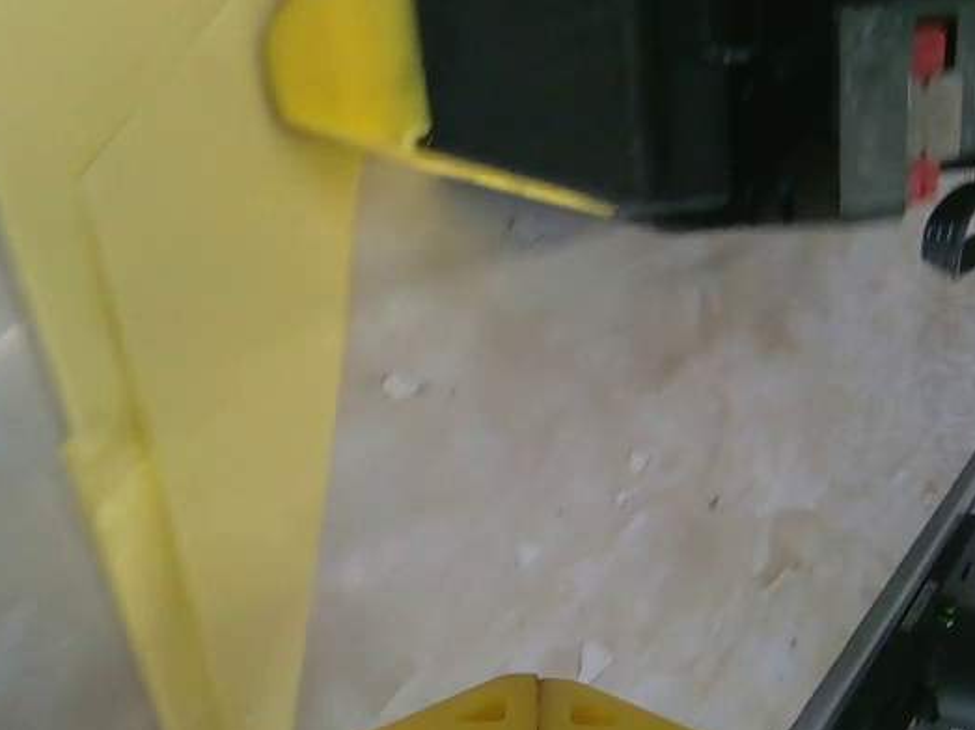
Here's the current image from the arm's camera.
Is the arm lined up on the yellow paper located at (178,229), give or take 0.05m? no
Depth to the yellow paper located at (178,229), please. 0.120m
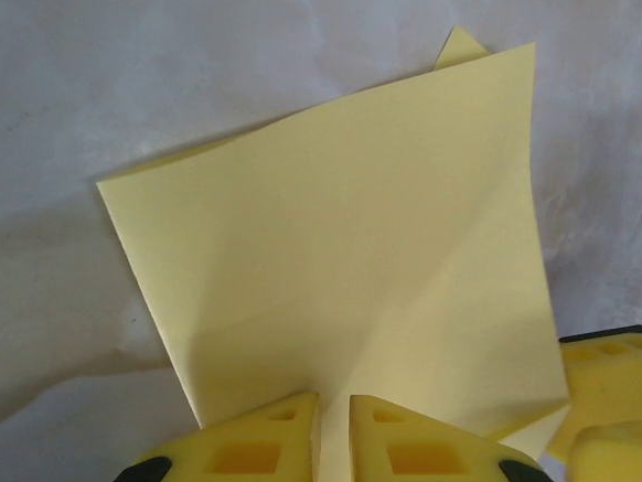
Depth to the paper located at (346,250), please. 0.085m
